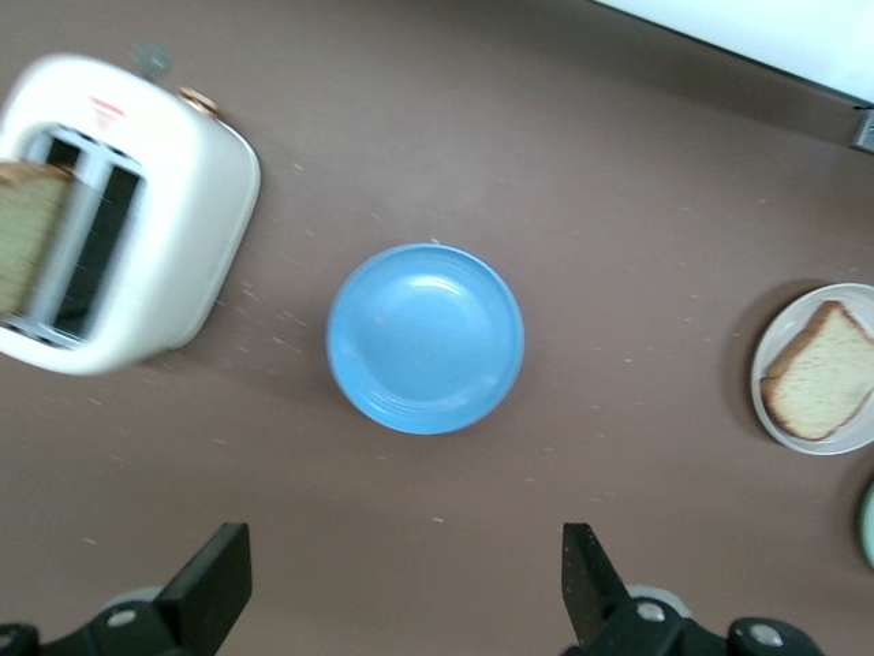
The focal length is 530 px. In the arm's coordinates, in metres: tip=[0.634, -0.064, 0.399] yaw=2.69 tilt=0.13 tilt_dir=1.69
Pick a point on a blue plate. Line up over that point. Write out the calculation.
Blue plate: at (426, 334)
Going straight down, the gripper lands at: (405, 320)
Error right in the picture ~ 0.023 m
Error up in the picture ~ -0.015 m
Picture right, in the arm's axes = (cos(yaw), sin(yaw)) = (cos(2.69), sin(2.69)) = (-0.900, 0.436)
Picture up, in the arm's axes = (-sin(yaw), cos(yaw)) = (-0.436, -0.900)
Move = error right * picture right + error up * picture up = 0.023 * (-0.900, 0.436) + (-0.015) * (-0.436, -0.900) = (-0.014, 0.024) m
New position = tip + move = (0.634, -0.064) + (-0.014, 0.024) = (0.620, -0.040) m
Length of the move = sqrt((-0.014)**2 + 0.024**2) = 0.028 m
Lined up to begin with (within 0.02 m)? 0.028 >= 0.02, so no
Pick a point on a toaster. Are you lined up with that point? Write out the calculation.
Toaster: at (161, 194)
Going straight down, the gripper lands at: (405, 320)
Error right in the picture ~ -0.166 m
Error up in the picture ~ 0.121 m
Picture right, in the arm's axes = (cos(yaw), sin(yaw)) = (cos(2.69), sin(2.69)) = (-0.900, 0.436)
Picture up, in the arm's axes = (-sin(yaw), cos(yaw)) = (-0.436, -0.900)
Move = error right * picture right + error up * picture up = -0.166 * (-0.900, 0.436) + 0.121 * (-0.436, -0.900) = (0.097, -0.181) m
New position = tip + move = (0.634, -0.064) + (0.097, -0.181) = (0.731, -0.245) m
Length of the move = sqrt(0.097**2 + (-0.181)**2) = 0.205 m
Lined up (within 0.02 m)? 0.205 >= 0.02, so no
